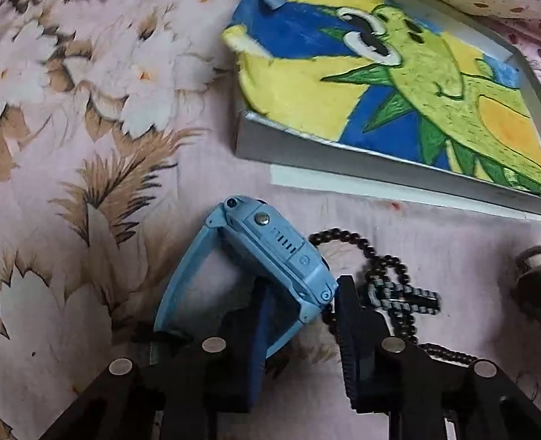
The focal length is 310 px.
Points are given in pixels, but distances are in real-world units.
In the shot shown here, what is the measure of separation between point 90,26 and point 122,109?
0.337ft

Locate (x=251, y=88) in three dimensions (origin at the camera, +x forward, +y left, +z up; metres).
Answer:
(0.133, 0.010, 0.060)

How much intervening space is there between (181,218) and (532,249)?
0.785 ft

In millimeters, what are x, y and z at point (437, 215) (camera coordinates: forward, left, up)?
(173, -104, 2)

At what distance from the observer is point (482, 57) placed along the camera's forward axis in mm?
279

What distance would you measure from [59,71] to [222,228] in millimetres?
157

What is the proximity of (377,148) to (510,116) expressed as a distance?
213 millimetres

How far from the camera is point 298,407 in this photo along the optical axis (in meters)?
0.11

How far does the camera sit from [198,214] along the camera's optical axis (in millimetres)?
139

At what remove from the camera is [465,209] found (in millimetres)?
181

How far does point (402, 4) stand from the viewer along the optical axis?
0.26 m

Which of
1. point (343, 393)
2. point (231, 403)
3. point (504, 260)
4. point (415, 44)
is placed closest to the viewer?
point (231, 403)

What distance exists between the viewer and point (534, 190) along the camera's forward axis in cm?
21.0

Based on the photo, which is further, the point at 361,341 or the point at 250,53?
the point at 250,53

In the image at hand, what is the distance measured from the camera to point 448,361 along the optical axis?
13.5 centimetres

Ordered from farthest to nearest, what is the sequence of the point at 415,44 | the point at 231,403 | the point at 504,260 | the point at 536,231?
1. the point at 415,44
2. the point at 536,231
3. the point at 504,260
4. the point at 231,403

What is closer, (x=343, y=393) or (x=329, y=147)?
(x=343, y=393)

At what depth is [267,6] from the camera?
0.628 feet

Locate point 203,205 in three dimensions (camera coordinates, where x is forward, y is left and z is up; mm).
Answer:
(142, 31, 7)

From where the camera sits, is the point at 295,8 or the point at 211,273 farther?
the point at 295,8

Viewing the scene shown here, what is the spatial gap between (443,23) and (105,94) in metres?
0.36

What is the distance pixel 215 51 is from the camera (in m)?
0.19

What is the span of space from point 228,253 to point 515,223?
22.0 cm
